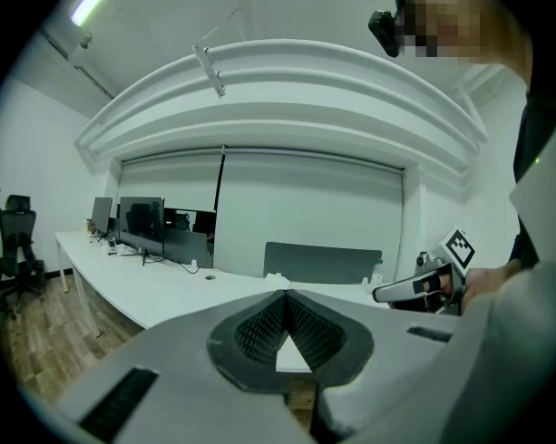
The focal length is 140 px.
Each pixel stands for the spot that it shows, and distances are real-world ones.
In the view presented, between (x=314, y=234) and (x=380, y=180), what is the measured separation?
0.822m

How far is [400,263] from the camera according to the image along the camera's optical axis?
1006 millimetres

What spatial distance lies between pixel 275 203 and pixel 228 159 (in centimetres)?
61.8

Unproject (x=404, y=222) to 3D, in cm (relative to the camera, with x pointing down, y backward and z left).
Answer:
(0.1, -102.9, -120.6)

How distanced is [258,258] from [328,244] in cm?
60.6

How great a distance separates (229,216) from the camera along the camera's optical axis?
1154 millimetres

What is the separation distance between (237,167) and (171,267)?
3.158ft

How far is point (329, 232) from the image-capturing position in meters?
1.093

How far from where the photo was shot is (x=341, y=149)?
100.3 centimetres

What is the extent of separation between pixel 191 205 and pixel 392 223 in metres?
1.900

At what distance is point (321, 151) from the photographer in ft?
3.612

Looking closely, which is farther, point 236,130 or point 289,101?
point 236,130

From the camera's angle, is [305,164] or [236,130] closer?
[236,130]

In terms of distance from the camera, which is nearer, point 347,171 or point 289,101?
point 289,101

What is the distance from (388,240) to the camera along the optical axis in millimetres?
1053

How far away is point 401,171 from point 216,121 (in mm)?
1801

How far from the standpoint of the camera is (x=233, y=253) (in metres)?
1.144

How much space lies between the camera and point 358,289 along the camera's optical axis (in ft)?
2.452

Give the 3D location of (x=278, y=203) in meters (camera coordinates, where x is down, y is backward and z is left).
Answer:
(-0.155, -1.129, 0.000)

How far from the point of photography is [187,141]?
3.450 feet

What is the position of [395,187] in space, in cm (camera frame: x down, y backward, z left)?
(-34.5, -106.0, -114.3)
